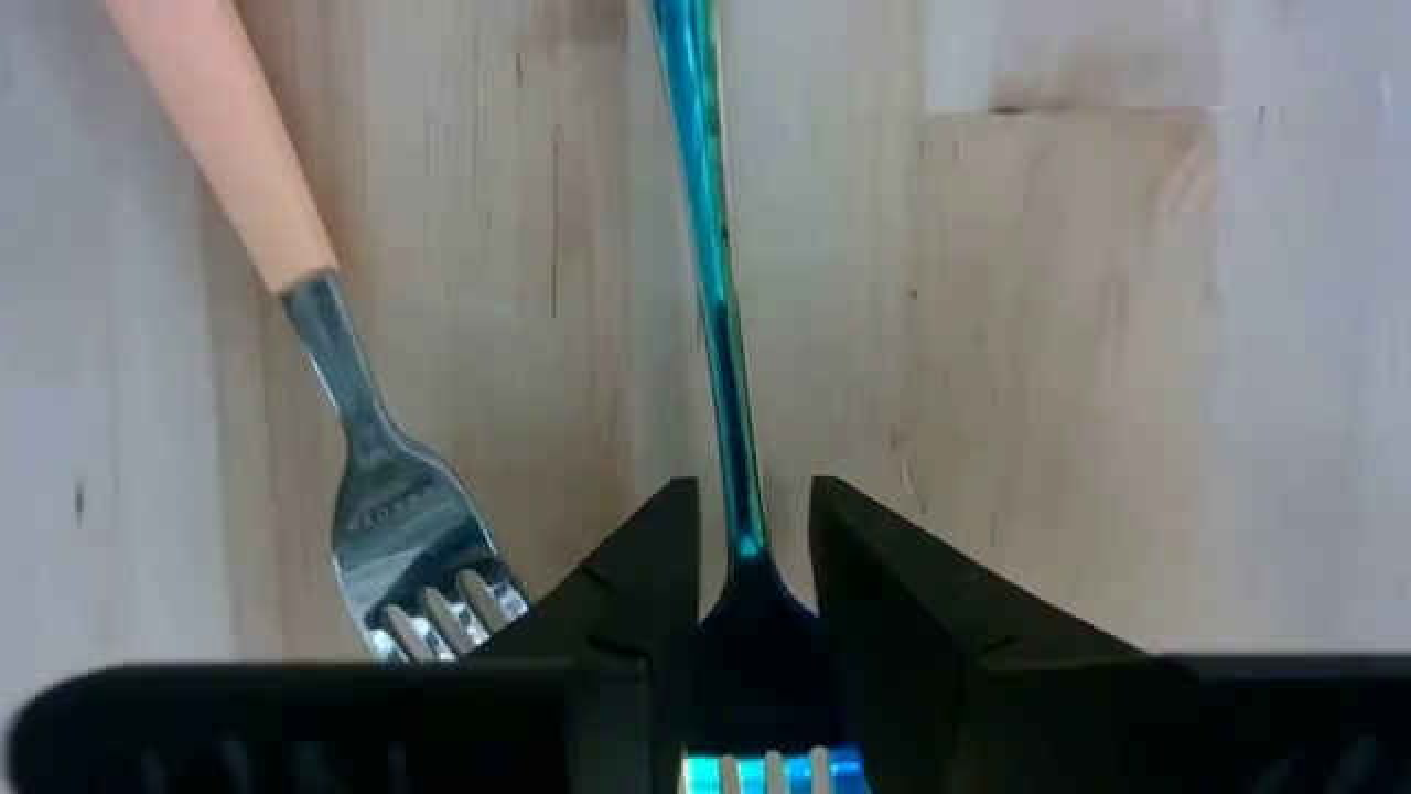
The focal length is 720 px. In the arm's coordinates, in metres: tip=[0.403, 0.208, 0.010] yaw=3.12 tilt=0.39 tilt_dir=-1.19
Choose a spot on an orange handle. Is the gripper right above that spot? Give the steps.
Orange handle: pixel (184, 34)
Going straight down, the gripper lands at: (771, 513)
Offset right in the image ≈ -0.089 m
Offset up in the image ≈ 0.072 m
Image right, in the arm's axes = (cos(yaw), sin(yaw)) = (cos(3.12), sin(3.12)) = (-1.000, 0.022)
Image up, in the arm's axes = (-sin(yaw), cos(yaw)) = (-0.022, -1.000)
Move = offset right × image right + offset up × image up = -0.089 × (-1.000, 0.022) + 0.072 × (-0.022, -1.000) = (0.087, -0.074) m
Target = tip + move = (0.403, 0.208) + (0.087, -0.074) = (0.490, 0.134) m
Length of the move = √(0.087² + (-0.074)²) = 0.114 m
Lined up (within 0.02 m)? 0.114 ≥ 0.02, so no
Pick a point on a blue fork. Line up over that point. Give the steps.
Blue fork: pixel (766, 709)
Going straight down, the gripper lands at: (771, 513)
Offset right in the image ≈ 0.000 m
Offset up in the image ≈ -0.027 m
Image right, in the arm's axes = (cos(yaw), sin(yaw)) = (cos(3.12), sin(3.12)) = (-1.000, 0.022)
Image up, in the arm's axes = (-sin(yaw), cos(yaw)) = (-0.022, -1.000)
Move = offset right × image right + offset up × image up = 0.000 × (-1.000, 0.022) + (-0.027) × (-0.022, -1.000) = (0.001, 0.027) m
Target = tip + move = (0.403, 0.208) + (0.001, 0.027) = (0.404, 0.235) m
Length of the move = √(0.001² + 0.027²) = 0.027 m
Lined up already (within 0.02 m)? 0.027 ≥ 0.02, so no
